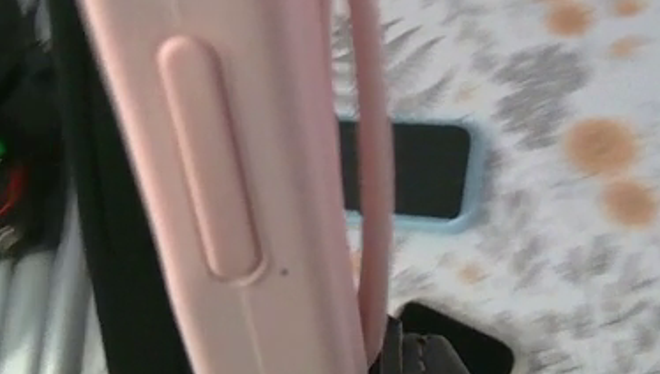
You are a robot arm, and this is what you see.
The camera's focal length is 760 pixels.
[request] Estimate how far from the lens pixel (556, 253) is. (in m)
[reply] 0.423 m.
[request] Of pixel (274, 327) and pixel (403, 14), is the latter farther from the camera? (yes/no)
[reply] Yes.
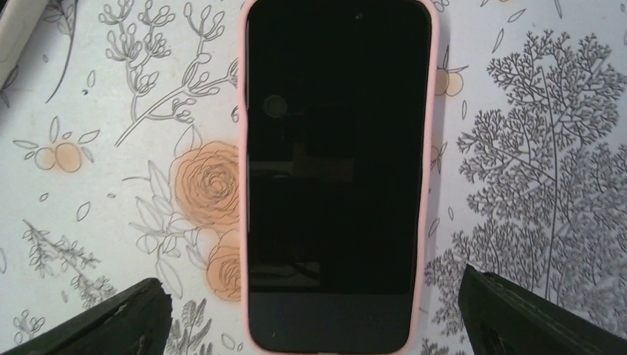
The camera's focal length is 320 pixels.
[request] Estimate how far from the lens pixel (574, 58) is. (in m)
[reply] 0.131 m.
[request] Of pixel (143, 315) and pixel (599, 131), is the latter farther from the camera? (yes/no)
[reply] Yes.
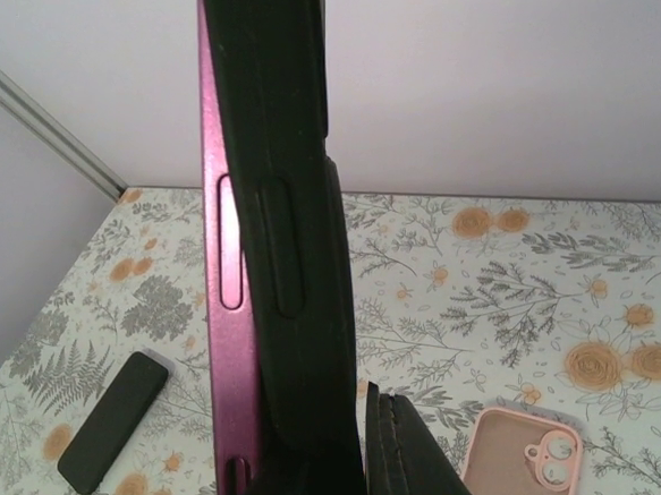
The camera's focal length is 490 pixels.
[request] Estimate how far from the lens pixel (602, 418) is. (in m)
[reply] 0.342 m.
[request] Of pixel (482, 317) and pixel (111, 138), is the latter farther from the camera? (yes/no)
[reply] Yes.
